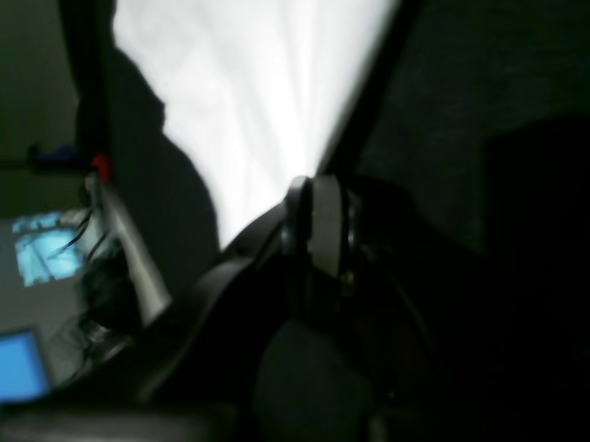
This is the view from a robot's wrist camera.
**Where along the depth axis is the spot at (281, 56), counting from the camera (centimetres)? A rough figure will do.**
Around 14 cm.

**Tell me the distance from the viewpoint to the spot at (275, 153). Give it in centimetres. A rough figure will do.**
It's roughly 16 cm from the lens.

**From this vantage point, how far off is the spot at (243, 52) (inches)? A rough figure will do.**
I'd say 6 in.

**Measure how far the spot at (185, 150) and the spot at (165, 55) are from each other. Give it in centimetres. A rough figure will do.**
Approximately 7 cm.

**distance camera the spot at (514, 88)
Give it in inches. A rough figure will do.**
Looks like 3 in.

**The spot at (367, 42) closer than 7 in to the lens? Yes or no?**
yes

